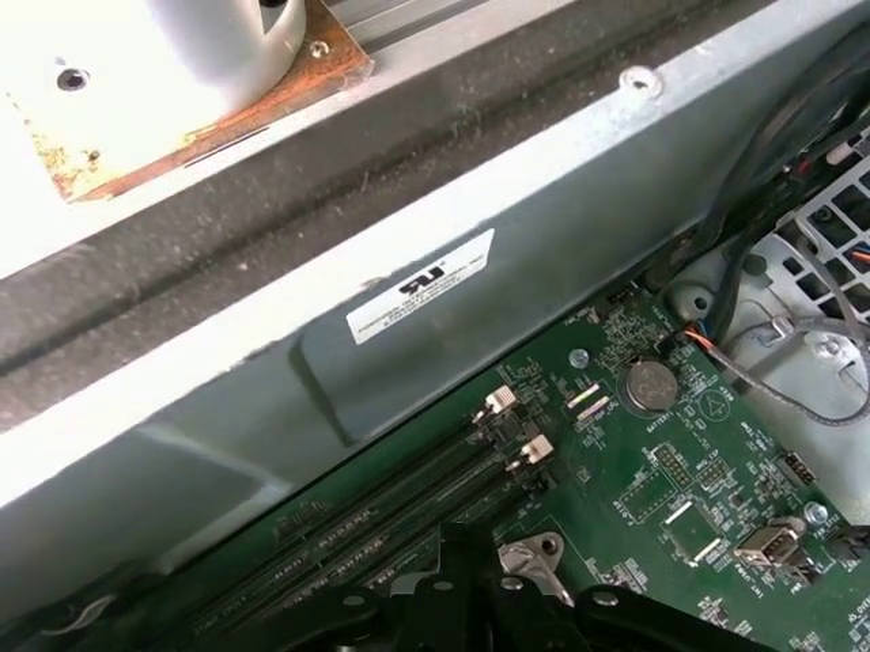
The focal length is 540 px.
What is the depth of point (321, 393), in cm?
11.3
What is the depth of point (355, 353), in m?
0.11
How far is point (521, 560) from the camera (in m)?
0.18
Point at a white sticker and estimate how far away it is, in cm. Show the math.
Pixel: (457, 265)
Edge pixels: (352, 331), (489, 246)
Size in pixels = √((489 − 352)² + (331 − 246)²) = 161 px
Actual size ≈ 3.0 cm
Depth = focal length × actual size / size in pixels = 540 × 3.0 / 161 = 10.1 cm
